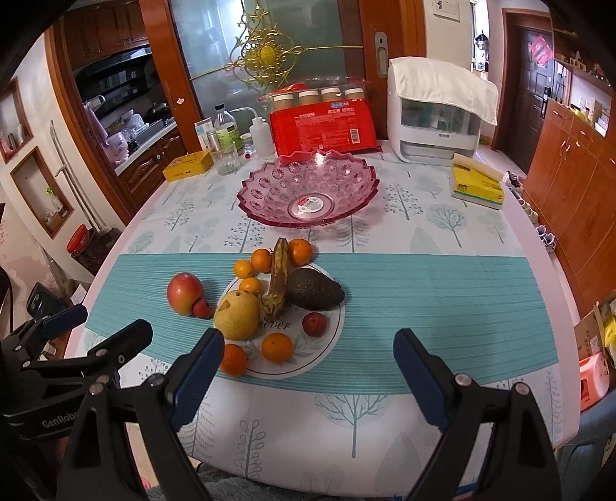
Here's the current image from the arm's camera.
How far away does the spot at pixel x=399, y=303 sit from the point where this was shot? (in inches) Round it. 13in.
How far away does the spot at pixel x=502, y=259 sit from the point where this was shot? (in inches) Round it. 13in.
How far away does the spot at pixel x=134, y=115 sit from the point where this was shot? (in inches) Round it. 46in.
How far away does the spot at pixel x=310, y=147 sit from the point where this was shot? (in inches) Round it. 23in.
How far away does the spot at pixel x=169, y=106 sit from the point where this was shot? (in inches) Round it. 25in.
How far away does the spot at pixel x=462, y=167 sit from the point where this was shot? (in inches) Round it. 17in.
